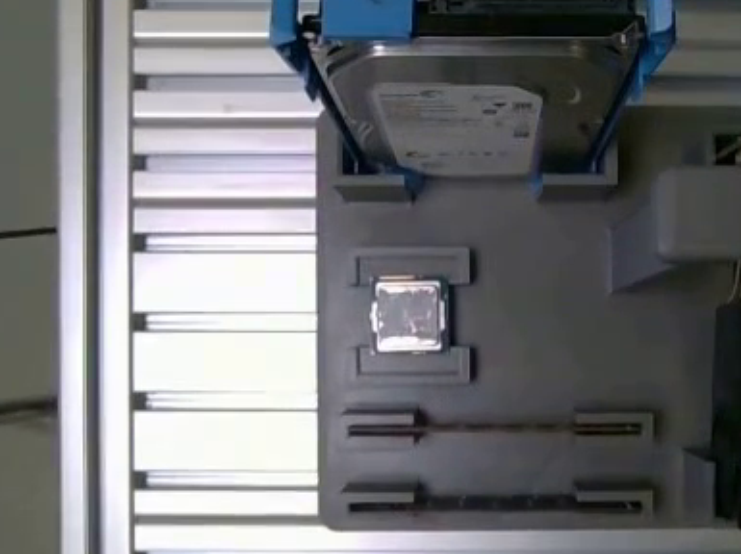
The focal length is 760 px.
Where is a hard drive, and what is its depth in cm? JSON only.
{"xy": [472, 99], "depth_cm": 25.9}
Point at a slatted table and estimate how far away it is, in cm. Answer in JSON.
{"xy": [212, 462], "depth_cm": 37.5}
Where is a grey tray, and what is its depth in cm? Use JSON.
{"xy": [520, 368], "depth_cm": 36.7}
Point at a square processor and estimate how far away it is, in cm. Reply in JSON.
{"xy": [408, 316], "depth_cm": 35.6}
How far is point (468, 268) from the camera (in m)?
0.358
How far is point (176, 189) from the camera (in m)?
0.373
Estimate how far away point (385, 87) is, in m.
0.249
